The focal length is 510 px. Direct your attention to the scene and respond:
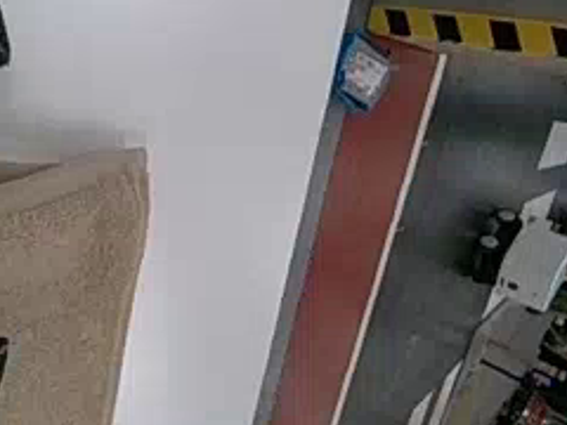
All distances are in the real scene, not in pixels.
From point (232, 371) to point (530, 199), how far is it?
262.19 inches

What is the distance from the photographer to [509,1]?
1717 mm

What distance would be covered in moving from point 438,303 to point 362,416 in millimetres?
1254

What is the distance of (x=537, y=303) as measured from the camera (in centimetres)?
464.6

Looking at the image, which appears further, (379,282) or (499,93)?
(499,93)

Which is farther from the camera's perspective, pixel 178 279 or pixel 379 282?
pixel 379 282

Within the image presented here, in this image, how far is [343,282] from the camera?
9.015 ft

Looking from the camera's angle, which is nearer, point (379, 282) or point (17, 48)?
point (17, 48)

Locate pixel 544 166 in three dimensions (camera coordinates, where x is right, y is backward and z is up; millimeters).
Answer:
(3029, -6420, 547)

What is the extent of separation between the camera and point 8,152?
0.242 metres

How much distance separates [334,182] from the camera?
89.75 inches

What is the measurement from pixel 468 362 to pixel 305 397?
425.8 centimetres

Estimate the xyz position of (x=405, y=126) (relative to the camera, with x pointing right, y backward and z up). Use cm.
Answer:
(60.7, -269.5, 44.1)

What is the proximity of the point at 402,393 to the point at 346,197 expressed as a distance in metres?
2.884

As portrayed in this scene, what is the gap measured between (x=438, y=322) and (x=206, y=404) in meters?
4.696

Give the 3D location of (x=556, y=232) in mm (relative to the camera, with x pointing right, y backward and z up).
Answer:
(2357, -4804, -171)

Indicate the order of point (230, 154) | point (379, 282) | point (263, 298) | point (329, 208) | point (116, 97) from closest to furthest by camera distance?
point (116, 97) < point (230, 154) < point (263, 298) < point (329, 208) < point (379, 282)

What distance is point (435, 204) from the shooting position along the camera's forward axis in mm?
3569

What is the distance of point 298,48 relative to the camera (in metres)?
0.388

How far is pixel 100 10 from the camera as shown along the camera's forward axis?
0.255m

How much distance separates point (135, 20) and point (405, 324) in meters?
3.942

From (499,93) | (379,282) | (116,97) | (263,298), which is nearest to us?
(116,97)

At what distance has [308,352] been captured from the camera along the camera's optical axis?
8.791 feet
